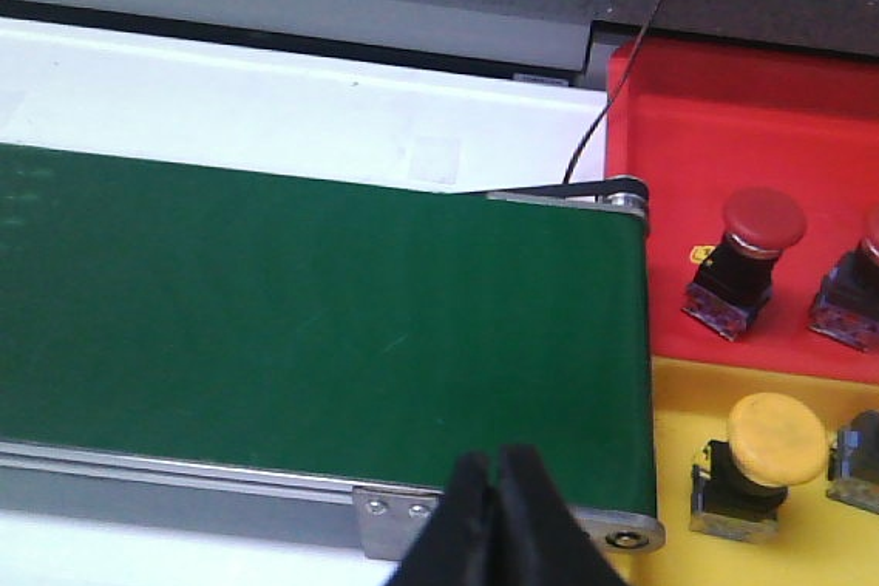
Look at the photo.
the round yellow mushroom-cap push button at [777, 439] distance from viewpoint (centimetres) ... 29
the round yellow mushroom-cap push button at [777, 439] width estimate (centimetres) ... 4
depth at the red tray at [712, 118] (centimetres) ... 52
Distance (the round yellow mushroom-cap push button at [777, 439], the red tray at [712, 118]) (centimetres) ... 29
